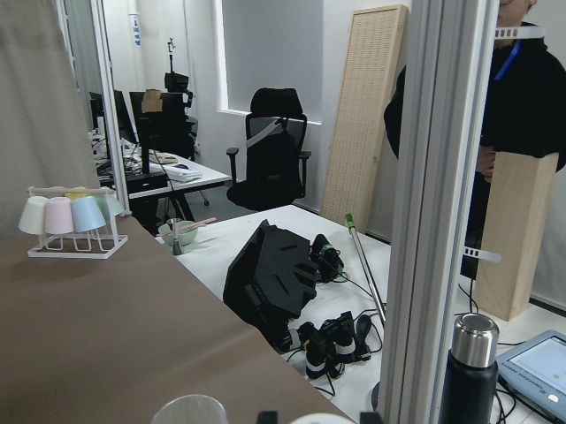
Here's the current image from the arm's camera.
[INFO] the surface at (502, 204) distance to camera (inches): 36.4
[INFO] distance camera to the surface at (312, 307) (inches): 40.8
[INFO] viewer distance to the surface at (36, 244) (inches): 46.9
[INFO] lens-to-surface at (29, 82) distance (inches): 64.9
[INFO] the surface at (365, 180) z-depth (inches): 106.9
